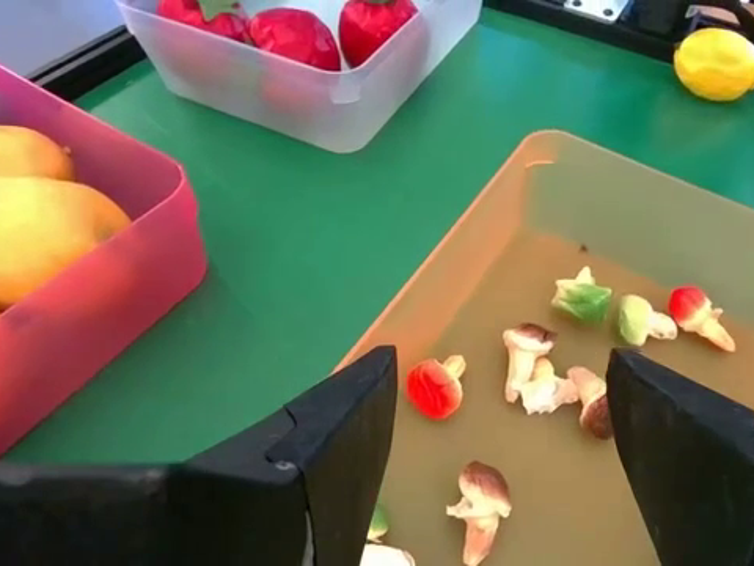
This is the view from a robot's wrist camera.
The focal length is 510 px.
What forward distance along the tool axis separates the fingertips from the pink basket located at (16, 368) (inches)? 3.5 inches
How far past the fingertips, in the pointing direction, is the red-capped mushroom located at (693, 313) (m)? 0.153 metres
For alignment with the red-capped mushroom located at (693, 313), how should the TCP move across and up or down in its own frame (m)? Right by 0.120 metres and down by 0.050 metres
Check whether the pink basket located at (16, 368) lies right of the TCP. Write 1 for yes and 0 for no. 0
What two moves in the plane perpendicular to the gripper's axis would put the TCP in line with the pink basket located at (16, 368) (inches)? Left by 7.5 inches and down by 1.9 inches
